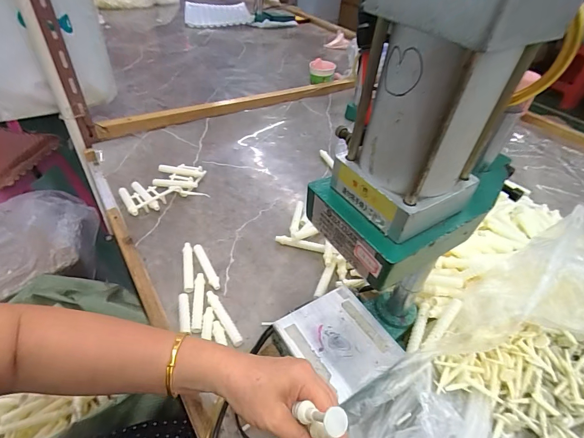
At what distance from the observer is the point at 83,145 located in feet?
2.344

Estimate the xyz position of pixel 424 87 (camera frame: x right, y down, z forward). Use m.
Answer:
(0.068, -0.068, 0.170)

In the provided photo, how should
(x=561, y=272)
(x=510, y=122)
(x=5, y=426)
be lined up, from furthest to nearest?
1. (x=5, y=426)
2. (x=561, y=272)
3. (x=510, y=122)

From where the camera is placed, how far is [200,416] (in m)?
0.362

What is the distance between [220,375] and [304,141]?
0.688 meters

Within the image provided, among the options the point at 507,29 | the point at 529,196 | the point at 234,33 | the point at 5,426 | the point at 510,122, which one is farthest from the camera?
the point at 234,33

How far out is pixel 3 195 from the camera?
0.969 meters

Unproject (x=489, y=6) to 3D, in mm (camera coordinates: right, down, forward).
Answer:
(78, -84, 131)

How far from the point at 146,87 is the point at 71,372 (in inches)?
34.43

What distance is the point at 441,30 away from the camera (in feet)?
0.485

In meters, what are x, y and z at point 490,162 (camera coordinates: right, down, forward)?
(0.175, -0.049, 0.291)

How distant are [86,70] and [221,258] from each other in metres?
0.534

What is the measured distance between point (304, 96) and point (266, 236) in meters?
0.558

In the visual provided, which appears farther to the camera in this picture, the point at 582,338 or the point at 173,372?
the point at 582,338

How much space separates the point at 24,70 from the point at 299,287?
631 mm

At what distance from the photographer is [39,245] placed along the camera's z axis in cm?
76.0

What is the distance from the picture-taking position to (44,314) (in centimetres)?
31.4

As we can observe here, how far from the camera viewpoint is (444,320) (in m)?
0.442

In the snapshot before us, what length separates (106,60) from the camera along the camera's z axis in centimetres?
74.1

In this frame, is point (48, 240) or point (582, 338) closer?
point (582, 338)

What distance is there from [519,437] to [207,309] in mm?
416

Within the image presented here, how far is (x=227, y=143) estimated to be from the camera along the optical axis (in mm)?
829

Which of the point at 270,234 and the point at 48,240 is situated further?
the point at 48,240
